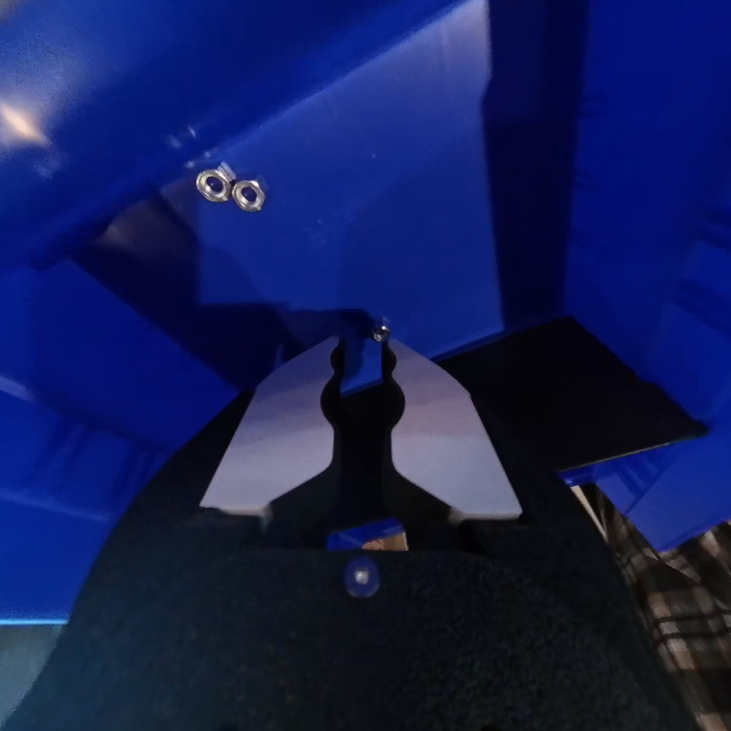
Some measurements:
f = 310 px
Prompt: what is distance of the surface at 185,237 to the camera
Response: 11.2 cm.

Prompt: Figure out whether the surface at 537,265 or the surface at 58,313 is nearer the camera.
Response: The surface at 58,313.

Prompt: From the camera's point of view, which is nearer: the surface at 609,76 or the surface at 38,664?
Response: The surface at 609,76.

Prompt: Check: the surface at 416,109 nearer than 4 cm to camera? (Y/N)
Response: N.

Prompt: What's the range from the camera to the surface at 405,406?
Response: 9.0 cm.

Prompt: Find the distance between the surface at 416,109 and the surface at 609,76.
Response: 5.3 cm.

